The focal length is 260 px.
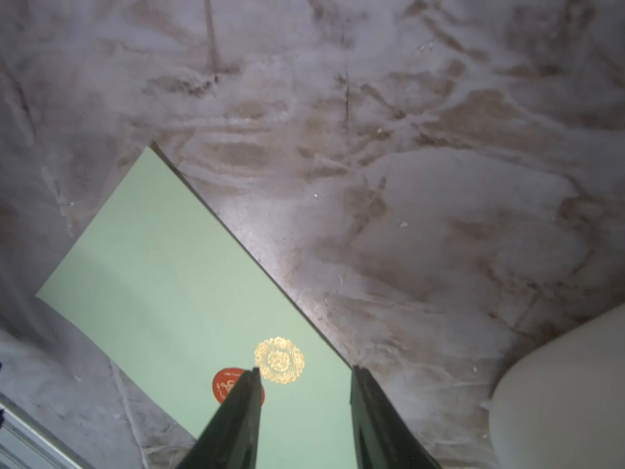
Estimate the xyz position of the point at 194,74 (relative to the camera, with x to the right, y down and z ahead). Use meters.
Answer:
(-0.046, -0.058, 0.101)

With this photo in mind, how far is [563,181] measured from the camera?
3.83 inches

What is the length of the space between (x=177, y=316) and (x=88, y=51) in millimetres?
115

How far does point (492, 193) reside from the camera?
0.101 m

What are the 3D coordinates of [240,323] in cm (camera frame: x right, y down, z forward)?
(-3.7, 4.2, 13.3)

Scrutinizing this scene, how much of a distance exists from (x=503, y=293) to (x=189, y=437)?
0.192m

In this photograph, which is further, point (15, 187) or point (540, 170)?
point (15, 187)

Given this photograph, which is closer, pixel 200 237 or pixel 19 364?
pixel 200 237

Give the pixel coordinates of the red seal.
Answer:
(227, 384)

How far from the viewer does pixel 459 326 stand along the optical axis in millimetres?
119

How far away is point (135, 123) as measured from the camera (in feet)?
0.357

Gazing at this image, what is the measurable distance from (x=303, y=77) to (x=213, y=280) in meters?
0.092

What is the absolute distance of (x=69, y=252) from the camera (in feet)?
0.434

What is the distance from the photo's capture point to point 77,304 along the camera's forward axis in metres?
0.142

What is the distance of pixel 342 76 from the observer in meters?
0.095

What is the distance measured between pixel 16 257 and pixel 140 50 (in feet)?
0.416

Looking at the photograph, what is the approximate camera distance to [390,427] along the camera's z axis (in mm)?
67
